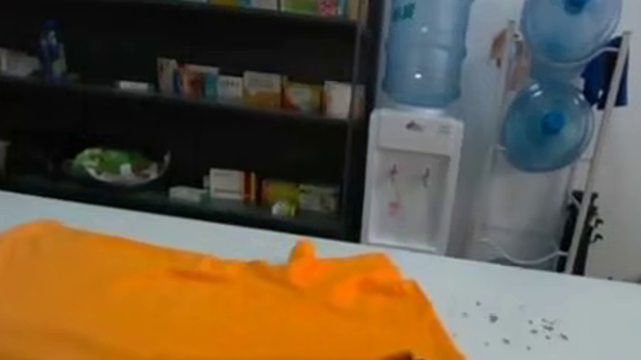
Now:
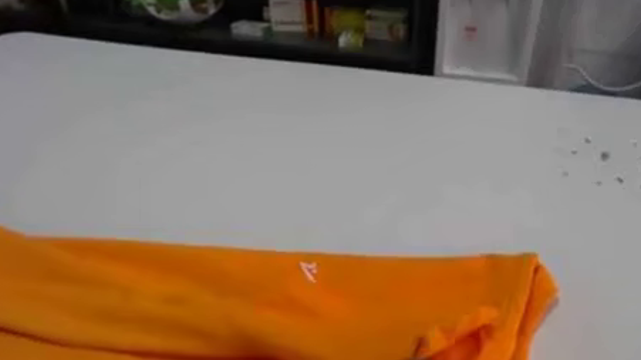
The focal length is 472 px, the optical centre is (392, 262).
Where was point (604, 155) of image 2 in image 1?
[493, 318]
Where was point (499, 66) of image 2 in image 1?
[420, 238]
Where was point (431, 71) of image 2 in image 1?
[358, 239]
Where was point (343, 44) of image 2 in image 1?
[276, 212]
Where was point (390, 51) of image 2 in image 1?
[321, 221]
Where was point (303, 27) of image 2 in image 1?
[240, 196]
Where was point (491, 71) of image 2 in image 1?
[412, 242]
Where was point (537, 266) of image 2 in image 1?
out of view
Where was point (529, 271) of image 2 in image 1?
out of view
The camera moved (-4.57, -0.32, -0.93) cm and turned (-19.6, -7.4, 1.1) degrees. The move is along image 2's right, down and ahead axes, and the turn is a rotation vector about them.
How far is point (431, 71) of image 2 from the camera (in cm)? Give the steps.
Match in image 1: (358, 239)
Lens distortion: small
With the camera's turn undone = (358, 239) rotated by (19.6, 7.4, -1.1) degrees = (417, 68)
Disparity in x = 417 - 431 = -14 px
Pixels from centre = 417 - 392 = 25 px
Depth = (focal length · move right - pixels from centre · move ahead) / disparity = (472 · (-4.57) - 25 · (-0.93)) / (-14) = (-2157.04 - (-23.25)) / (-14) = -2133.79 / (-14) = 152.4 cm
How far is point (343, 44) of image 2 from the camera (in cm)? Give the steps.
Match in image 1: (276, 212)
Lens distortion: small
With the camera's turn undone = (276, 212) rotated by (19.6, 7.4, -1.1) degrees = (329, 41)
Disparity in x = 329 - 343 = -14 px
Pixels from centre = 329 - 392 = -63 px
Depth = (focal length · move right - pixels from centre · move ahead) / disparity = (472 · (-4.57) - (-63) · (-0.93)) / (-14) = (-2157.04 - 58.59) / (-14) = -2215.63 / (-14) = 158.3 cm
